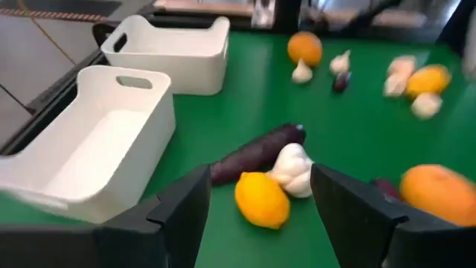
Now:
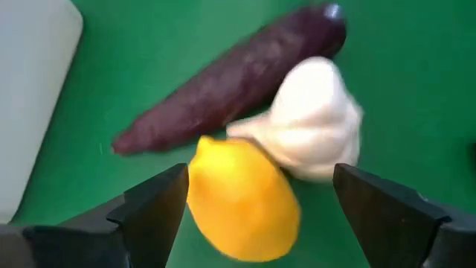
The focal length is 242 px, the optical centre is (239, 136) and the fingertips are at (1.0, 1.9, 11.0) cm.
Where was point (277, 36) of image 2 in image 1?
[276, 133]
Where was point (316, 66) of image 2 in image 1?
[294, 145]
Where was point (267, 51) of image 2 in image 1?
[272, 139]
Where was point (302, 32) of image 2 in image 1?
[287, 132]
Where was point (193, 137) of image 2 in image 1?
[238, 175]
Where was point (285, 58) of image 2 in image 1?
[280, 142]
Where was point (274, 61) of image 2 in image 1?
[275, 143]
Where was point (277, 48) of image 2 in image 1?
[276, 138]
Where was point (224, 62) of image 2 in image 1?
[253, 143]
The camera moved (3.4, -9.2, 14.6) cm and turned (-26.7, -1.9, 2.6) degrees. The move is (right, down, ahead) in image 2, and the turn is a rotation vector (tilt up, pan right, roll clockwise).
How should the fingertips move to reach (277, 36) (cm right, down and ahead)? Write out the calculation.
In image 1: (276, 133)
Lens distortion: small
Corrected for the turn = (276, 133) rotated by (26.7, 1.9, -2.6) degrees = (287, 8)
Parallax in y = 8 - 36 = -28 px
Pixels from centre = 8 - 136 = -128 px
Depth = (focal length * move down - pixels from centre * move ahead) / parallax = (242 * (-9.2) - (-128) * 14.6) / (-28) = (-2226.4 - (-1868.8)) / (-28) = -357.6 / (-28) = 12.8 cm
Right of the camera = (x - centre x) * depth / focal length = (277 - 239) * 12.8 / 242 = 2.0 cm
Down from the camera = (y - centre y) * depth / focal length = (36 - 136) * 12.8 / 242 = -5.3 cm
Offset = (right, down, depth) - fingertips = (2.0, -5.3, 12.8) - (1.0, 1.9, 11.0) = (1.0, -7.2, 1.8) cm
Between the fingers? no
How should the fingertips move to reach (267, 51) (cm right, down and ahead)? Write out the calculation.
In image 1: (272, 139)
Lens distortion: small
Corrected for the turn = (272, 139) rotated by (26.7, 1.9, -2.6) degrees = (282, 16)
Parallax in y = 16 - 51 = -35 px
Pixels from centre = 16 - 136 = -120 px
Depth = (focal length * move down - pixels from centre * move ahead) / parallax = (242 * (-9.2) - (-120) * 14.6) / (-35) = (-2226.4 - (-1752)) / (-35) = -474.4 / (-35) = 13.6 cm
Right of the camera = (x - centre x) * depth / focal length = (267 - 239) * 13.6 / 242 = 1.6 cm
Down from the camera = (y - centre y) * depth / focal length = (51 - 136) * 13.6 / 242 = -4.8 cm
Offset = (right, down, depth) - fingertips = (1.6, -4.8, 13.6) - (1.0, 1.9, 11.0) = (0.6, -6.7, 2.6) cm
Between the fingers? no
